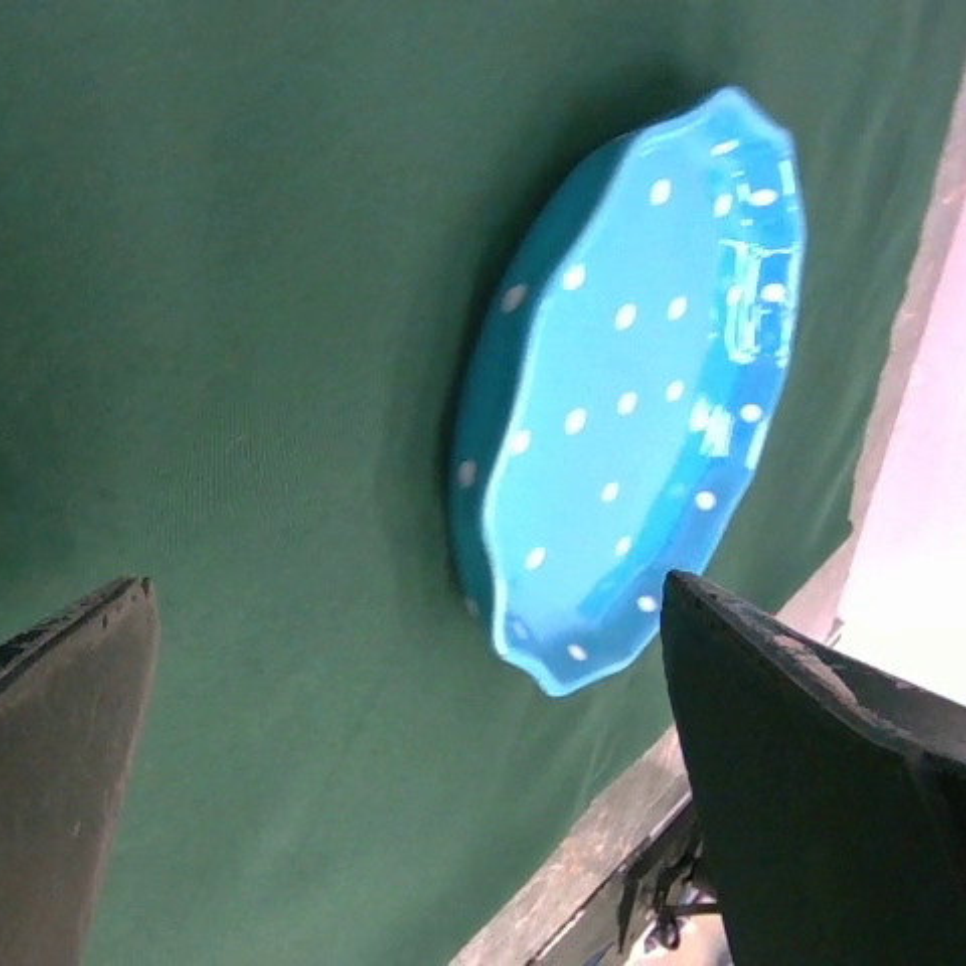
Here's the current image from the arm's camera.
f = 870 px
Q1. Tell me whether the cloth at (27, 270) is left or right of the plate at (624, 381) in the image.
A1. left

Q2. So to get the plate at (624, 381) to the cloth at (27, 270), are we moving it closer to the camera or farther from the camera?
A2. closer

